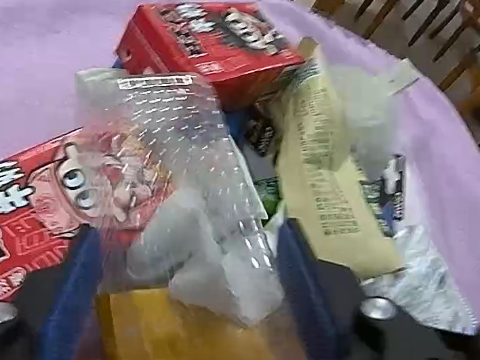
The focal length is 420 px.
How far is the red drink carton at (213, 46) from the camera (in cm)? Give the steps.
Physical span ≈ 8.5 cm
Opposite edges: (133, 16), (292, 76)
Span in the image = √((292 − 133)² + (76 − 16)²) = 170 px
Depth = focal length × physical span / span in the image = 420 × 8.5 / 170 = 21.0 cm
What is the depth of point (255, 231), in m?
0.129
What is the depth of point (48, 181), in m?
0.142
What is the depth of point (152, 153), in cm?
14.3
